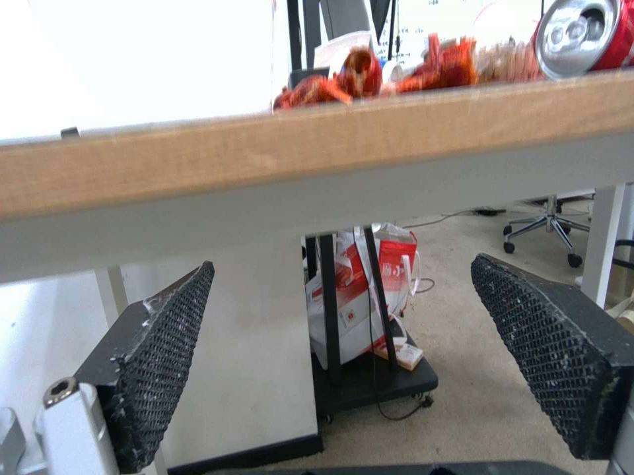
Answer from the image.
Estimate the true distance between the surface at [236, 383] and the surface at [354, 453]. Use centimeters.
39.3 centimeters
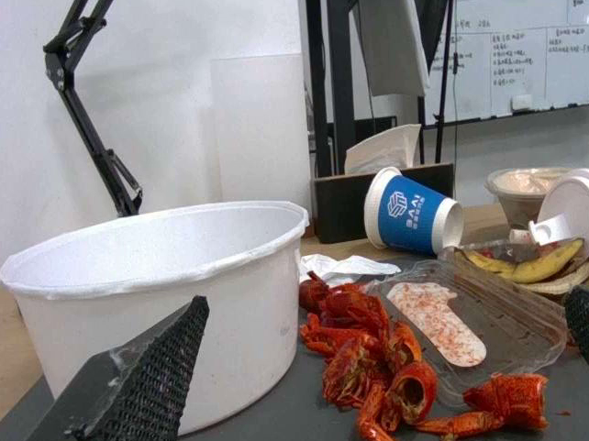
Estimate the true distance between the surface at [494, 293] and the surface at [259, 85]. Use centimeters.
49.8 centimeters
